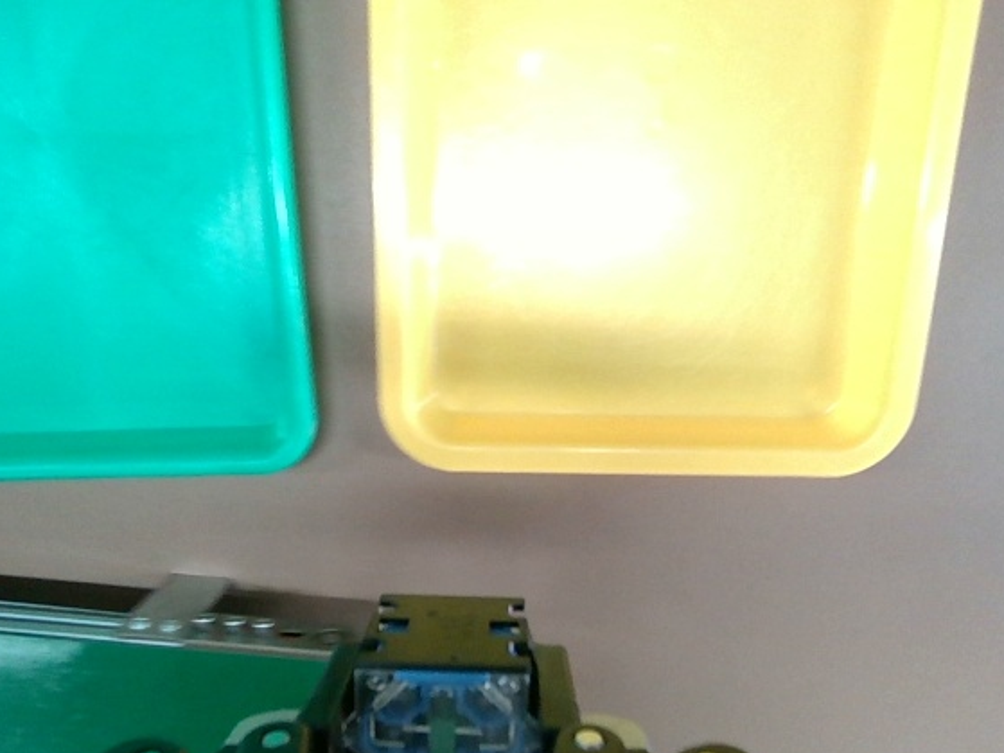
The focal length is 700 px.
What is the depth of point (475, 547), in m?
0.392
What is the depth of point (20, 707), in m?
0.336
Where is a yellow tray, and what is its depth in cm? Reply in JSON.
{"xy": [638, 270], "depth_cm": 35.4}
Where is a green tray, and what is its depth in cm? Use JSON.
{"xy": [103, 232], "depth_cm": 35.1}
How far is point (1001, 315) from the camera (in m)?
0.361
